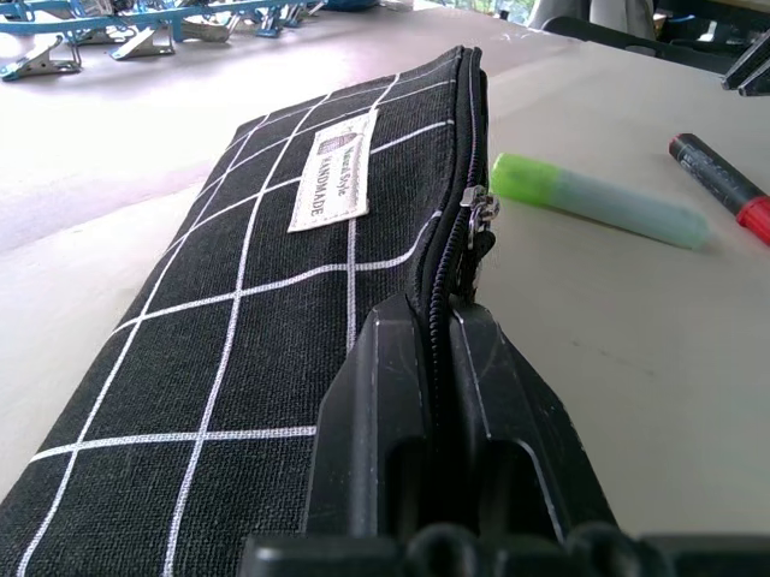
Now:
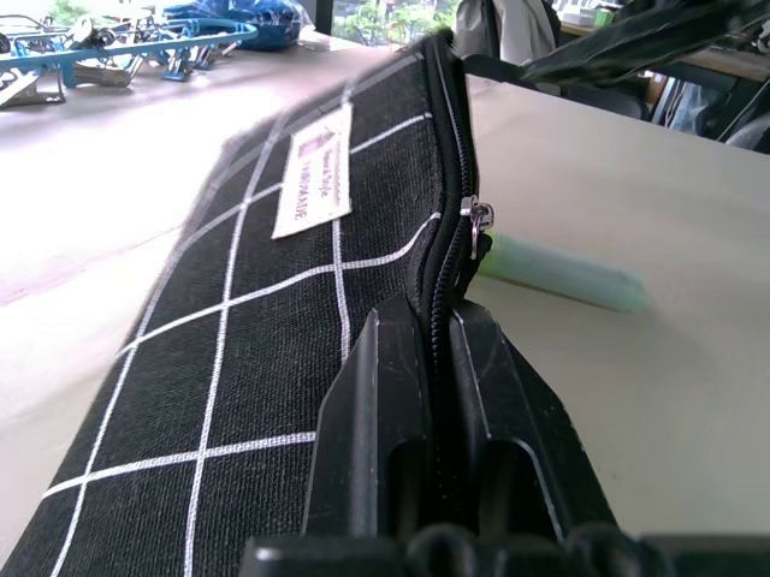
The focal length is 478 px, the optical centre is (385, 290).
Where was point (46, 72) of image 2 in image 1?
[160, 27]
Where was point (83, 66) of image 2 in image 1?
[190, 22]
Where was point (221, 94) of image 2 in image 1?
[307, 50]
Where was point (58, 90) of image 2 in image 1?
[169, 44]
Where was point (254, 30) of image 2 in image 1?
out of view
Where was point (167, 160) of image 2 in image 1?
[257, 105]
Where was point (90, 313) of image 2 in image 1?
hidden
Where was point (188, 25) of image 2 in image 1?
out of view
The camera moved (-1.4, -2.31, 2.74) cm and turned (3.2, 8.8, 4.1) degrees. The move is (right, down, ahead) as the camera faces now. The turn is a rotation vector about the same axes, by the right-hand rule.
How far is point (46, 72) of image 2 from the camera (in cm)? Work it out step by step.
Same point in image 1: (160, 27)
Lens distortion: small
Corrected for the turn = (160, 27) rotated by (-3.2, -8.8, -4.1) degrees = (52, 59)
Shift in y = 59 - 72 = -13 px
Pixels from centre = 59 - 290 = -231 px
Depth = (focal length * move down - pixels from centre * move ahead) / shift = (478 * (-2.31) - (-231) * 2.74) / (-13) = (-1104.18 - (-632.94)) / (-13) = -471.24 / (-13) = 36.2 cm
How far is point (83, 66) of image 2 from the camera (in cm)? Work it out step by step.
Same point in image 1: (190, 22)
Lens distortion: small
Corrected for the turn = (190, 22) rotated by (-3.2, -8.8, -4.1) degrees = (86, 54)
Shift in y = 54 - 66 = -12 px
Pixels from centre = 54 - 290 = -236 px
Depth = (focal length * move down - pixels from centre * move ahead) / shift = (478 * (-2.31) - (-236) * 2.74) / (-12) = (-1104.18 - (-646.64)) / (-12) = -457.54 / (-12) = 38.1 cm
